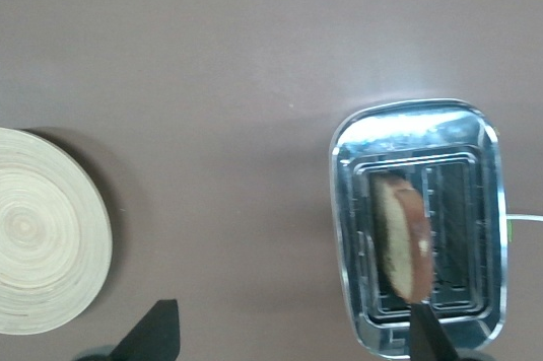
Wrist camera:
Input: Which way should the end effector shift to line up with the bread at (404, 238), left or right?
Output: To center on the bread at (404, 238), the arm must translate right.
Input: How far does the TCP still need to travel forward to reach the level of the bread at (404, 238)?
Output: Ignoring sideways offset, the bread at (404, 238) is ahead of the fingertips along the gripper's axis by 0.162 m.
